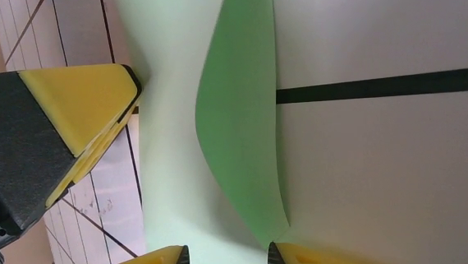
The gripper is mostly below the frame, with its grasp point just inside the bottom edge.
Relative move from jaws to the green paper located at 236,99 (cm)? Digits only. Count right and down and forward as positive.
0.2, -3.9, 2.8
